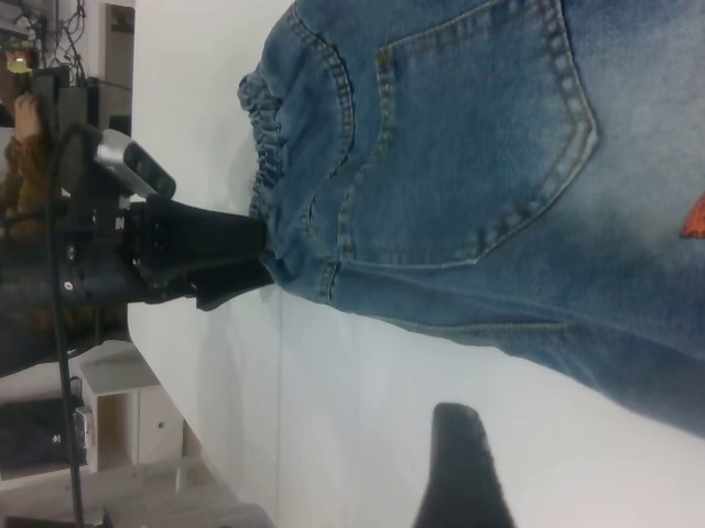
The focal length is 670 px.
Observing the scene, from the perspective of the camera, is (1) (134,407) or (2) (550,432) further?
(1) (134,407)

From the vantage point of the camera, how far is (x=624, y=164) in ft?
0.74

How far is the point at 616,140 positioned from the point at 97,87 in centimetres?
143.8

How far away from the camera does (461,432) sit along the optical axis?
10.9 centimetres

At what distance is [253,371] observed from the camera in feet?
1.83

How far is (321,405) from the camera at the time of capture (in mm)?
462

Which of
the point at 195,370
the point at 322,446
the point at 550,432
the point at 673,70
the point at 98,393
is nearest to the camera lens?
the point at 673,70

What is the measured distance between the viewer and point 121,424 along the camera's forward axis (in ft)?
10.44

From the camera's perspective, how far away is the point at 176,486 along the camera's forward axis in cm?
148.7

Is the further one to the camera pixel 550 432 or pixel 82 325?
pixel 82 325

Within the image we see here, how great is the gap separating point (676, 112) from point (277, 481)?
0.42m

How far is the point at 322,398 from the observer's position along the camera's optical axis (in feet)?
1.51

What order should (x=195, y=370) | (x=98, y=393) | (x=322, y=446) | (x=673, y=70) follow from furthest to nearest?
(x=98, y=393) > (x=195, y=370) > (x=322, y=446) > (x=673, y=70)

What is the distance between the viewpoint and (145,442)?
3219 mm

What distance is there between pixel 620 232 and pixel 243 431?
16.98 inches

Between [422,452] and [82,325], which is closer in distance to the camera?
[422,452]

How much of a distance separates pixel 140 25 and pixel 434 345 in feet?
1.92

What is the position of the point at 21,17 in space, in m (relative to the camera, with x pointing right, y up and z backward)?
(-0.876, 0.684, -1.823)

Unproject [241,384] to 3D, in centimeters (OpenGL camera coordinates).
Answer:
(-9.1, -10.0, -58.4)

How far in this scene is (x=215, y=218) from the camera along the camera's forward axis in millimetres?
390

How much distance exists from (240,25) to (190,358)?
34.2cm

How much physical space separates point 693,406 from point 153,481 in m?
1.44

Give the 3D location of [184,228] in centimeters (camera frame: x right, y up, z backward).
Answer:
(-9.2, 2.4, -38.1)
